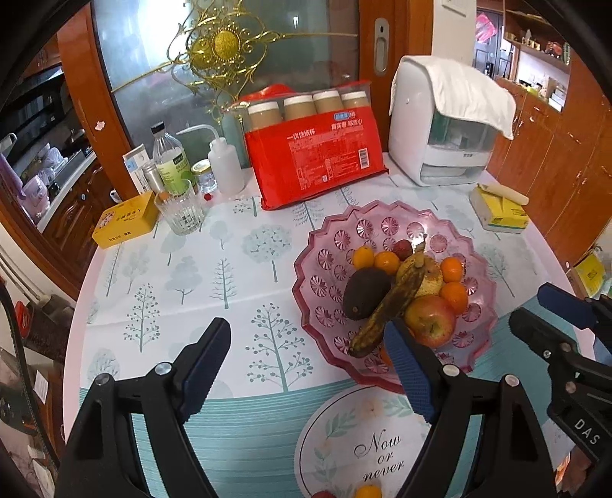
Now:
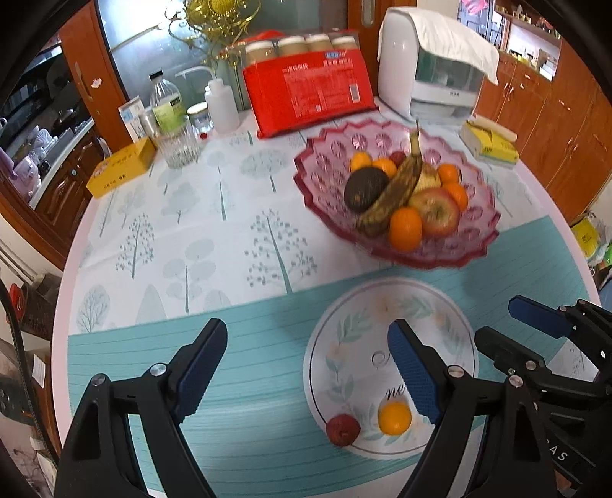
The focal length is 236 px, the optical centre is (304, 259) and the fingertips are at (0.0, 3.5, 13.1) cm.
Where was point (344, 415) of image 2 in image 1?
[326, 491]
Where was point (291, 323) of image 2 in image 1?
[286, 418]
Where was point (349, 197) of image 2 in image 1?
[347, 306]
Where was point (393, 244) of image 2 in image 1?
[383, 359]
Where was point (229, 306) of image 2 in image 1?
[231, 398]
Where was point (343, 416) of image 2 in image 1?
[325, 492]
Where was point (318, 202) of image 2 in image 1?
[315, 317]
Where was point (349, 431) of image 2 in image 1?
out of view
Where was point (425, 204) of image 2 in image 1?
[421, 320]
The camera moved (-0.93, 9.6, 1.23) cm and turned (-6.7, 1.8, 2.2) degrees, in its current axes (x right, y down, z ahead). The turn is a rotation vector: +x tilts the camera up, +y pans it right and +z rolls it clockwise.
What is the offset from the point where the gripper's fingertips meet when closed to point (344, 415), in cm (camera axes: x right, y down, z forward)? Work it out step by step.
Same point in image 1: (326, 491)
Lens distortion: too large to triangulate
Depth ≈ 18.2 cm
Right of the camera ≈ 3.7 cm
Down from the camera ≈ 14.4 cm
Offset = (right, down, depth) - fingertips = (3.7, 14.4, 18.2) - (0.0, 3.5, 13.1) = (3.7, 10.9, 5.1) cm
Between the fingers? no
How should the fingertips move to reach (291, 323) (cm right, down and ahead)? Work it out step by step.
Same point in image 1: (286, 418)
Lens distortion: too large to triangulate
Depth ≈ 24.6 cm
Right of the camera = (x - centre x) × depth / focal length = (291 - 304) × 24.6 / 236 = -1.4 cm
Down from the camera = (y - centre y) × depth / focal length = (323 - 259) × 24.6 / 236 = 6.7 cm
Offset = (right, down, depth) - fingertips = (-1.4, 6.7, 24.6) - (0.0, 3.5, 13.1) = (-1.4, 3.2, 11.5) cm
Between the fingers? no
